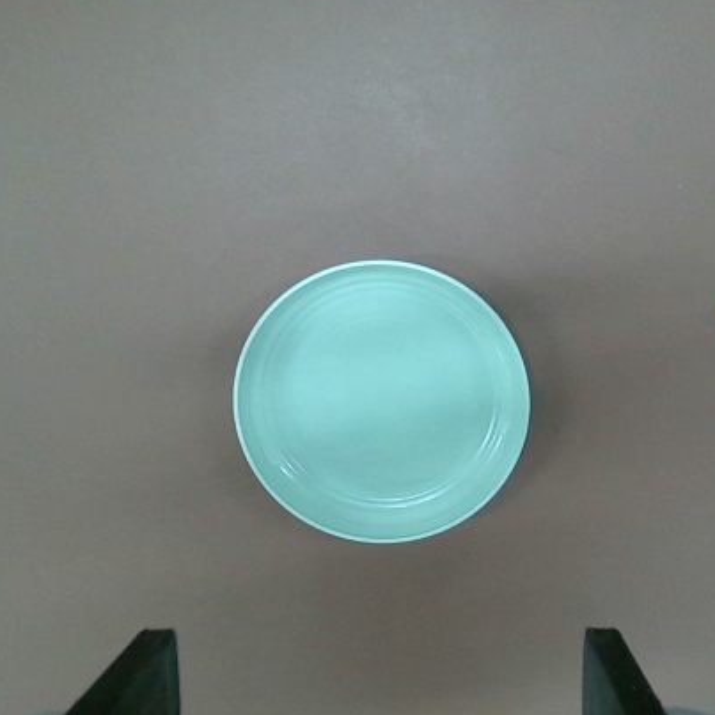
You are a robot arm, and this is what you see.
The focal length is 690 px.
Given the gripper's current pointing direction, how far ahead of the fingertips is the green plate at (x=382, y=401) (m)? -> That'd be 0.319m.
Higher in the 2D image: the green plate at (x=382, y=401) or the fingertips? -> The green plate at (x=382, y=401) is higher in the 2D image.
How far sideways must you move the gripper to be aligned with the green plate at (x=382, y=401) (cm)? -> It's 2.1cm to the left.
